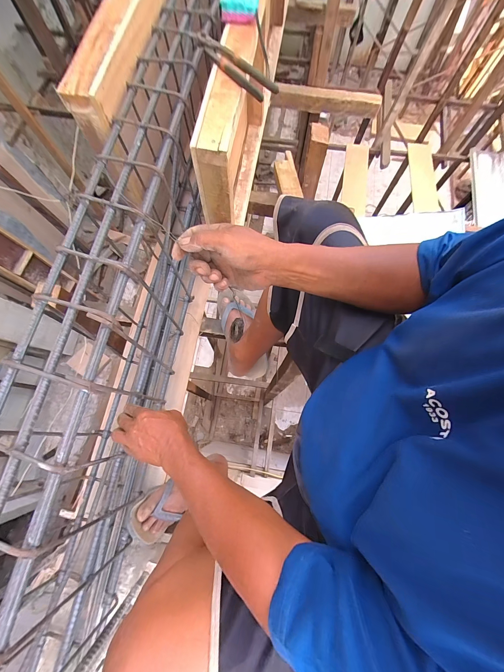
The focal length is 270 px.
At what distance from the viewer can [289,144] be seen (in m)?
2.254

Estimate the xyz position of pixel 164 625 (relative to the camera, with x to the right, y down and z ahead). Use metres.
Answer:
(-0.096, 0.318, 0.296)

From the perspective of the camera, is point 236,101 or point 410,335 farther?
point 236,101

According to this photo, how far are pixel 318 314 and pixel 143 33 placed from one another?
2.547ft

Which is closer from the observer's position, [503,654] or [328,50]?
[503,654]

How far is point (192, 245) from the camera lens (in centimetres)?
34.3

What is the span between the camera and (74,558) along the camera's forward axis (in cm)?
59.6

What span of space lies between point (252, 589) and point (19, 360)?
1.389 ft

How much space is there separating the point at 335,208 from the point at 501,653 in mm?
472

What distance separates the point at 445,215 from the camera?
6.492 ft

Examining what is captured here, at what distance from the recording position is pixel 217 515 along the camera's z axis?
0.314 m

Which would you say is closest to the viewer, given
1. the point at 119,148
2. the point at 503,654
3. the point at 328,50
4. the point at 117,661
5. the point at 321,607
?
the point at 503,654

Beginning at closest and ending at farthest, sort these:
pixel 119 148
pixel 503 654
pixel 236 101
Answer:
pixel 503 654 < pixel 236 101 < pixel 119 148

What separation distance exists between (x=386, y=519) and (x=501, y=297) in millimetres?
194

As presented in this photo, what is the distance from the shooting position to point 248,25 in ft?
1.930

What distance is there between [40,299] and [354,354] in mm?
499

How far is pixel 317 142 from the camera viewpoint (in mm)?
740

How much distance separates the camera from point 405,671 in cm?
16.0

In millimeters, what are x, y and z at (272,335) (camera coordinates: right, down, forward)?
(47, -2, 616)

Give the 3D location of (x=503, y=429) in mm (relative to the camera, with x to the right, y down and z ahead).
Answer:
(154, 57, 165)

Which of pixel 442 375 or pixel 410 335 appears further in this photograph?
pixel 410 335

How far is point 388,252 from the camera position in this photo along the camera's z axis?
0.352 metres

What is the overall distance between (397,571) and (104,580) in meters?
0.668
